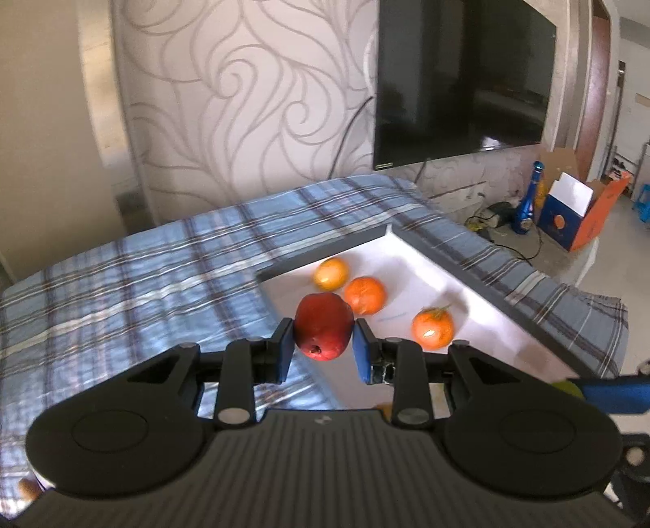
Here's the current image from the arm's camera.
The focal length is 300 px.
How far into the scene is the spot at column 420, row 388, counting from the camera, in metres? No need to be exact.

About 0.07 m from the camera.

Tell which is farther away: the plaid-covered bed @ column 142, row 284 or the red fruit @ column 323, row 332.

The farther one is the plaid-covered bed.

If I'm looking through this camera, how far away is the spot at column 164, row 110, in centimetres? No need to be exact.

Approximately 42 cm.

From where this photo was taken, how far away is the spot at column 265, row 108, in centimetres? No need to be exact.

Depth: 51 cm.

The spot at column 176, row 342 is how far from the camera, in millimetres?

The depth is 261 mm.

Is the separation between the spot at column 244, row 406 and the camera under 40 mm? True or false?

false

